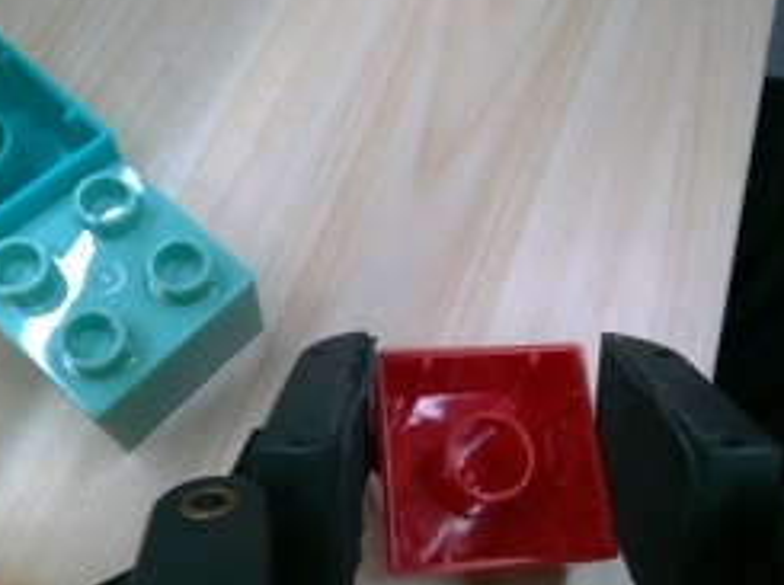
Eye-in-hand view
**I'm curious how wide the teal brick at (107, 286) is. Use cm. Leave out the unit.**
3

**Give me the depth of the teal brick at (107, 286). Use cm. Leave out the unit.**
10

